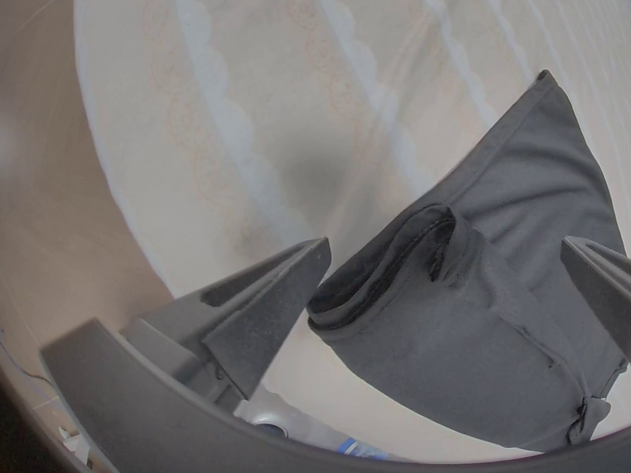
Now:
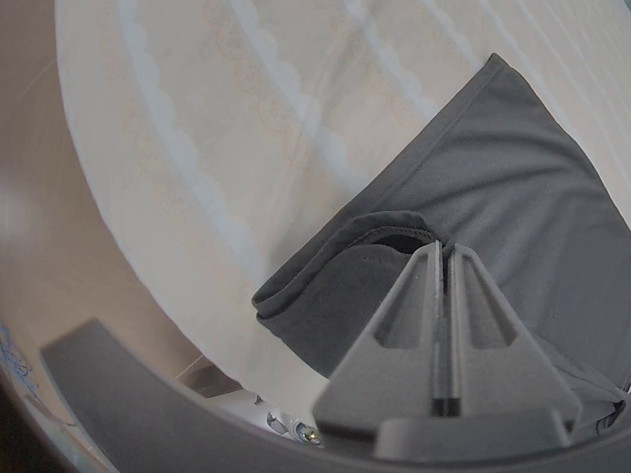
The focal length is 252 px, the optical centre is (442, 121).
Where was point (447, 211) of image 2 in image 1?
[493, 220]
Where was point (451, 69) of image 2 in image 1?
[510, 79]
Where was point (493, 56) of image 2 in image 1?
[545, 73]
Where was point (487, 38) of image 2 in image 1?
[539, 53]
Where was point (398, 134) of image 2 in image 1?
[462, 138]
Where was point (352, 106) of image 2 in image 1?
[425, 103]
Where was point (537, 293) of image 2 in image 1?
[552, 303]
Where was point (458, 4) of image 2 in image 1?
[519, 14]
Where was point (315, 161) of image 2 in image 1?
[386, 157]
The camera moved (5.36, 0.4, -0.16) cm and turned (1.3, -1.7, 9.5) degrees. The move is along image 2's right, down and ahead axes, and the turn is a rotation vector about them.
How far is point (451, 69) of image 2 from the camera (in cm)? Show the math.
Match in image 1: (510, 79)
Lens distortion: small
Without the rotation = (510, 79) rotated by (-1.3, 1.7, -9.5) degrees = (510, 73)
Disparity in x = 510 - 451 = 59 px
Pixels from centre = 510 - 442 = 68 px
Depth = (focal length * move right - pixels from centre * move ahead) / disparity = (252 * 5.36 - 68 * (-0.16)) / 59 = (1350.72 - (-10.88)) / 59 = 1361.6 / 59 = 23.1 cm
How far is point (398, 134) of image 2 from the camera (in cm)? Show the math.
Match in image 1: (462, 138)
Lens distortion: small
Without the rotation = (462, 138) rotated by (-1.3, 1.7, -9.5) degrees = (473, 140)
Disparity in x = 473 - 398 = 75 px
Pixels from centre = 473 - 442 = 31 px
Depth = (focal length * move right - pixels from centre * move ahead) / disparity = (252 * 5.36 - 31 * (-0.16)) / 75 = (1350.72 - (-4.96)) / 75 = 1355.68 / 75 = 18.1 cm
